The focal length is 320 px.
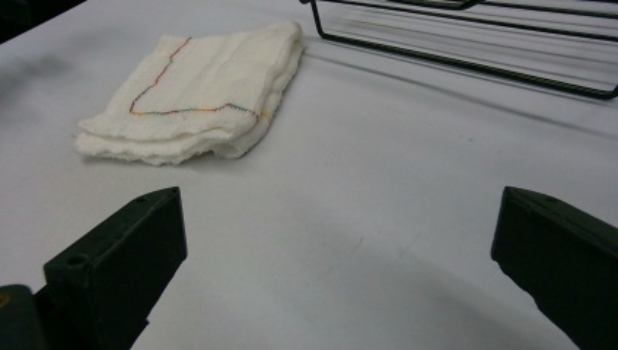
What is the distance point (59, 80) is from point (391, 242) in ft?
1.27

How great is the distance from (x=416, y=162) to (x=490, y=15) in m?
0.15

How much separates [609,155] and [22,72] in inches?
21.63

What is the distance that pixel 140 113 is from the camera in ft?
0.75

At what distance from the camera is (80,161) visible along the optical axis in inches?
9.24

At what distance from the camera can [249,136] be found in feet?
0.66

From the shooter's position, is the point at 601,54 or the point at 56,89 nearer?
the point at 601,54

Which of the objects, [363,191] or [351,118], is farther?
[351,118]

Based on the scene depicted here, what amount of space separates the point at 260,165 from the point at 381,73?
0.350ft

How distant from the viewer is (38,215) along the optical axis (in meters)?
0.21

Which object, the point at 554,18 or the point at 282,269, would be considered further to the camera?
the point at 554,18

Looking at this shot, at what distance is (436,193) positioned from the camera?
15.2 cm

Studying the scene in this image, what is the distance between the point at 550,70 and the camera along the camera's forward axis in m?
0.18

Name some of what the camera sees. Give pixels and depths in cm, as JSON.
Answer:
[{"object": "cloth", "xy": [197, 91], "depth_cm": 22.4}]

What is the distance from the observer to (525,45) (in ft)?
0.67

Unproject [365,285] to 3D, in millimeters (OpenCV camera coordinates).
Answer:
(24, 46, 132)

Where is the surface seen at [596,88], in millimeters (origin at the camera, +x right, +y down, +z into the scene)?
(155, -46, 169)

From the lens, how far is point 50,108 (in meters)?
0.30
